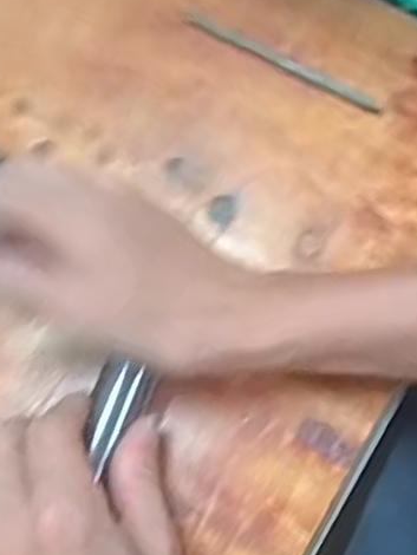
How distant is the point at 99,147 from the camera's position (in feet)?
1.393

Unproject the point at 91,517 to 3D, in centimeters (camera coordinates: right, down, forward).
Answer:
(-4.4, 9.0, 29.2)

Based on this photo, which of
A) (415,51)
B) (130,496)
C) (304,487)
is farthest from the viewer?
(415,51)

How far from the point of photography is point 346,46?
43.2 cm

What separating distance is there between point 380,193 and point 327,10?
10.7cm

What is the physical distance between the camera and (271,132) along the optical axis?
1.380 ft

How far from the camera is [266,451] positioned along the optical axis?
14.34 inches

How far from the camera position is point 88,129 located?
428 mm

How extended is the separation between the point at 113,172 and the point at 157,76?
2.30 inches

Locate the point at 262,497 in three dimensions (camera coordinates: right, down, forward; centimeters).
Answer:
(2.5, 10.3, 35.7)

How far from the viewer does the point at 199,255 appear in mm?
353

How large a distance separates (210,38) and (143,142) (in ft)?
0.218

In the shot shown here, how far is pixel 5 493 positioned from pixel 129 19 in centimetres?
26.3

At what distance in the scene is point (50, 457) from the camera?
0.304 metres

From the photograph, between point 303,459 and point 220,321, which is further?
point 303,459

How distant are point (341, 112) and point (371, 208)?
0.055 m

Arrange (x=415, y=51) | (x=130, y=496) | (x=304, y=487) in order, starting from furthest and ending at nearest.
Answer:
1. (x=415, y=51)
2. (x=304, y=487)
3. (x=130, y=496)

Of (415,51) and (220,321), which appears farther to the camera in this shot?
(415,51)

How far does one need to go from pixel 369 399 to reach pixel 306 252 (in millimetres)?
81

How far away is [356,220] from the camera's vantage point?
399mm

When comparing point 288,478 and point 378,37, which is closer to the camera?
point 288,478

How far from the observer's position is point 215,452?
37.0cm

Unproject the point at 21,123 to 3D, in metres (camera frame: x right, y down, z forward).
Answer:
(-0.095, -0.077, 0.429)
